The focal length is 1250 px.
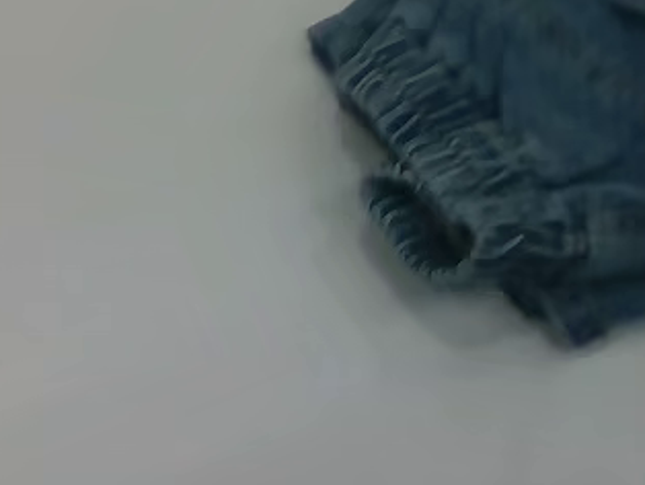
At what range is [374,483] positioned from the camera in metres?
0.467

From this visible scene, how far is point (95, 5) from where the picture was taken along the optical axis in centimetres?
62.0

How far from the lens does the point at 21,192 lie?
0.558 m

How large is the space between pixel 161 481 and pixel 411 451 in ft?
0.304

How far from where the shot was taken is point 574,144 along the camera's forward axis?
1.608 feet

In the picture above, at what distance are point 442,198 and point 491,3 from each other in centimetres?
11.5

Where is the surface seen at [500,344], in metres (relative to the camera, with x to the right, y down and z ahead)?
(0.070, 0.041, 0.496)

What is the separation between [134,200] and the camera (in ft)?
1.808

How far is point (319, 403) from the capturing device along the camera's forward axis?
19.19 inches

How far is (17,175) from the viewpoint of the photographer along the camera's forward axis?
1.847ft

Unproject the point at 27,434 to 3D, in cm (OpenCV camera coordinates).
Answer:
(-10.9, 7.2, 49.1)

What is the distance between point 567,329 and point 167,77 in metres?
0.229

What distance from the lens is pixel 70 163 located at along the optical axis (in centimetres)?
56.5

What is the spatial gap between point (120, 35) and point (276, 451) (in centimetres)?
23.2

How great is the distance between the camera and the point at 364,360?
0.497 meters

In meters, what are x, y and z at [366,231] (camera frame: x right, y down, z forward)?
(0.019, -0.005, 0.532)

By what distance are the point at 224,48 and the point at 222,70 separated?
0.048 feet

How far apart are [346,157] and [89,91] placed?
0.124 m
